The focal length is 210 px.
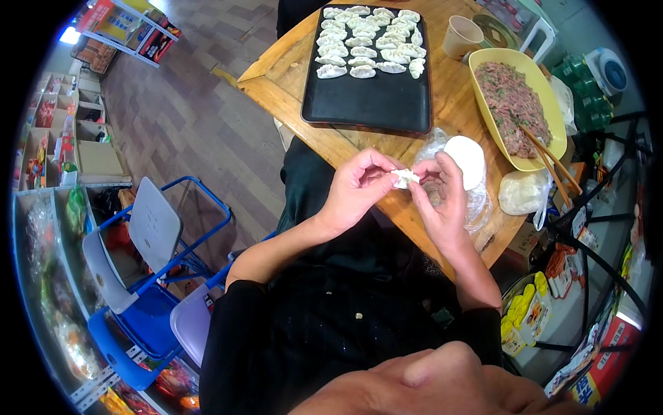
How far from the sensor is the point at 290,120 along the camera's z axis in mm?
361

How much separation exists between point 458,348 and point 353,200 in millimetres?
213

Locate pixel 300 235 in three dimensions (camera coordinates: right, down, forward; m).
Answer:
(-0.051, 0.035, 0.300)

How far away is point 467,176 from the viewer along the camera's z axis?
0.31 m

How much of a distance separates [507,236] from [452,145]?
0.781ft

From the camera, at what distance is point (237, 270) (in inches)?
13.55

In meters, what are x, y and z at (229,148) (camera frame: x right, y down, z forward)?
(-0.607, -0.355, 1.054)

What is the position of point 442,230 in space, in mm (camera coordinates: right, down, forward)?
(137, 24, 251)

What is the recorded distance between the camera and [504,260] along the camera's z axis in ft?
2.46

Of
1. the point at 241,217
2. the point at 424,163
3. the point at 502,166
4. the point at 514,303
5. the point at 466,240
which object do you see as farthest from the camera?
the point at 241,217

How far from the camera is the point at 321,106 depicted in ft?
1.14

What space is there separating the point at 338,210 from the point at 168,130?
153.0 cm

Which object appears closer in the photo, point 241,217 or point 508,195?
point 508,195

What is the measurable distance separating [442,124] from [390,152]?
121 millimetres

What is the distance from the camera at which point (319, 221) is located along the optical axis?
11.15 inches

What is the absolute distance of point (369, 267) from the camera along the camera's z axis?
41.2cm

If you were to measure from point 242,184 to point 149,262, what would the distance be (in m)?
0.66

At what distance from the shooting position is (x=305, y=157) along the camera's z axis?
37.5cm

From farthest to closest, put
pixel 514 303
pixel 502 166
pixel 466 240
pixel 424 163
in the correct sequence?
pixel 514 303, pixel 502 166, pixel 466 240, pixel 424 163

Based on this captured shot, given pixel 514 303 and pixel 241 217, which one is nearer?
pixel 514 303

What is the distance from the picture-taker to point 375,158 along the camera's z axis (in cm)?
25.5

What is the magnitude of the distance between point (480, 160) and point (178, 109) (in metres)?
1.71
